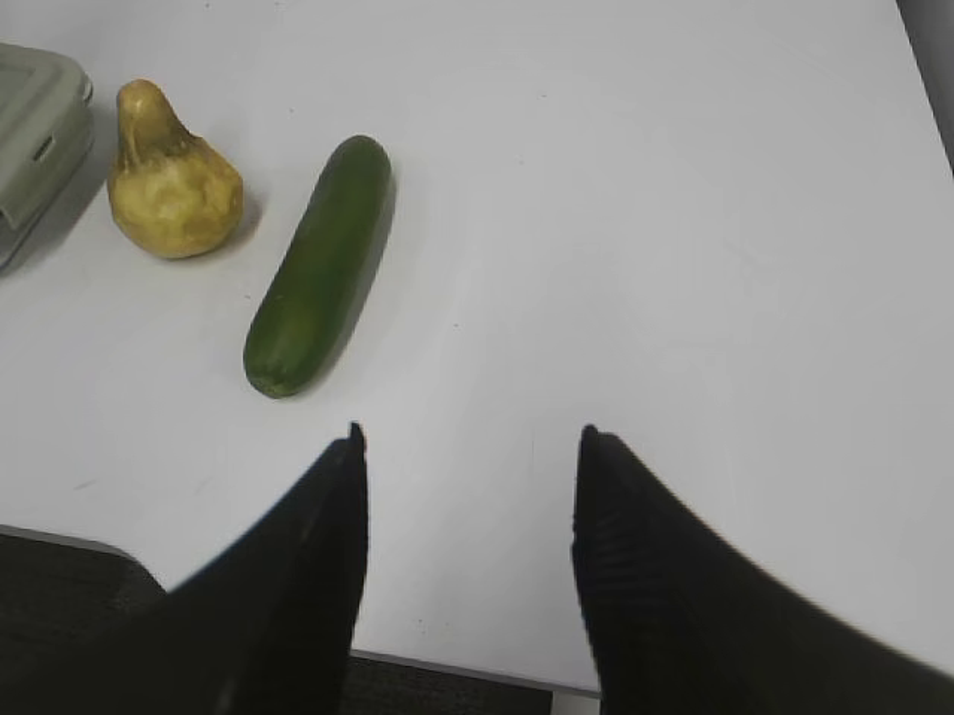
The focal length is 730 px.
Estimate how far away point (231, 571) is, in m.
0.080
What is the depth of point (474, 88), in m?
0.517
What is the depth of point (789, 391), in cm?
39.5
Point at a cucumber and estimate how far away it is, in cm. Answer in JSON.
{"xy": [316, 267], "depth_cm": 36.5}
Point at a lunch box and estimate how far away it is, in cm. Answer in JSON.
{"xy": [33, 125], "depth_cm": 37.6}
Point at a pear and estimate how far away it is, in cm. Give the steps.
Position in the image: (172, 185)
Opposite edges: (114, 221), (202, 138)
Size in pixels = √((202 - 114)² + (221 - 138)²) = 121 px
Actual size ≈ 6.1 cm
Distance = focal length × actual size / size in pixels = 730 × 6.1 / 121 = 36.8 cm
